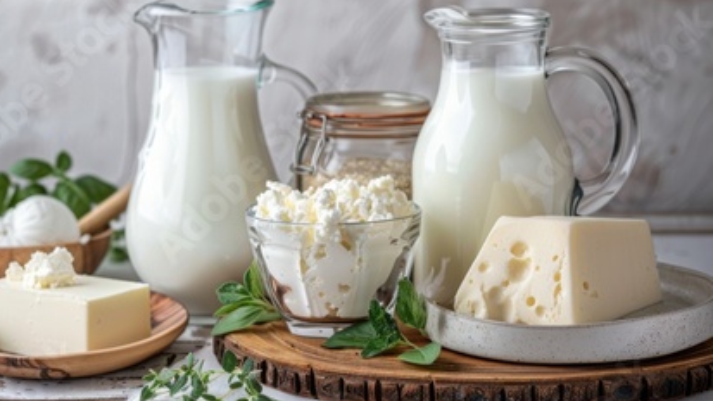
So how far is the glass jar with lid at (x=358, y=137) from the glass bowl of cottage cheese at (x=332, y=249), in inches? It's about 6.3 in.
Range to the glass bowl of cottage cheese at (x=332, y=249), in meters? It's about 1.282 m away.
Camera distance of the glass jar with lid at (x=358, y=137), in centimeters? It's about 141.9 cm away.
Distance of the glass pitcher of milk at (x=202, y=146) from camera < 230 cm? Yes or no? Yes
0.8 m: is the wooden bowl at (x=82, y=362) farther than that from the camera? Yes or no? Yes
